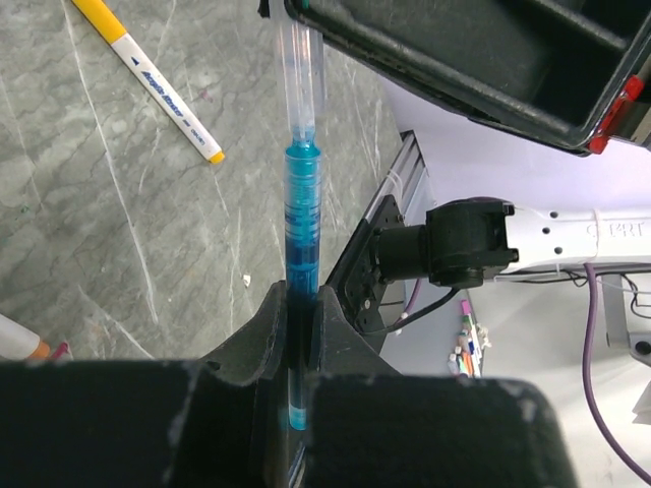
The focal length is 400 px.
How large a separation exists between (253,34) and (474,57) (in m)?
0.306

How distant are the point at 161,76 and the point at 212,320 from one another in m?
0.159

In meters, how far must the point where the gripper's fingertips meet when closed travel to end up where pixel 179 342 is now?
0.133

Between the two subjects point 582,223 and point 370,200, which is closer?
point 582,223

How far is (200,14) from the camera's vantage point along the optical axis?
0.962 ft

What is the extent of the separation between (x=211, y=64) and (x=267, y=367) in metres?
0.283

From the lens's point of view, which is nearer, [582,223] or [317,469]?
[317,469]

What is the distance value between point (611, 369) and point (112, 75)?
1157mm

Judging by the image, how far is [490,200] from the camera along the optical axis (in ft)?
1.311

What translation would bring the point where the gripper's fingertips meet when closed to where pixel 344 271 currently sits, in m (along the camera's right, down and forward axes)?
(0.027, 0.009, 0.270)

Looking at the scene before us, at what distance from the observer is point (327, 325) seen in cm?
10.0

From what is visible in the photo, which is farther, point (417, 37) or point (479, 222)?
point (479, 222)

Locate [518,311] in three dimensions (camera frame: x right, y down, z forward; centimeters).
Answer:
(46.0, 15.4, 93.8)

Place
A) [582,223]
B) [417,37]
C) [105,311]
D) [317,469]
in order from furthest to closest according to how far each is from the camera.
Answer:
[582,223], [105,311], [417,37], [317,469]

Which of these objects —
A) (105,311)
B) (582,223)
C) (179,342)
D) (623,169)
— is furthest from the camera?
(623,169)

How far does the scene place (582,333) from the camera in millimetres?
916

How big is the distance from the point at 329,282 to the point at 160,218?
0.638ft

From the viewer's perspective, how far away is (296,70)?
8.0cm

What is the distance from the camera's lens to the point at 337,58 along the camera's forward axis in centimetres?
47.6

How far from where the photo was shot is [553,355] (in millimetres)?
979

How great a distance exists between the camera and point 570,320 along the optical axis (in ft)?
2.976

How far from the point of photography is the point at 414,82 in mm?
100

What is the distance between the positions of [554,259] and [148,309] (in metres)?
0.356

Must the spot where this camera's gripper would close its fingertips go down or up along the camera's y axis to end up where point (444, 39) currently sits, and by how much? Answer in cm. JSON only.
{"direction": "up", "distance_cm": 6.3}

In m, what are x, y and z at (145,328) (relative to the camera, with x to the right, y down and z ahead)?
(-0.102, 0.047, 0.227)

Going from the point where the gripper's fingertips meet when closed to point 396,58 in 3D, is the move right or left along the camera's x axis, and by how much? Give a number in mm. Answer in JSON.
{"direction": "right", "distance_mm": 22}

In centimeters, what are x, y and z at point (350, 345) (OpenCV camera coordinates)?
(0.6, 2.2, 8.8)
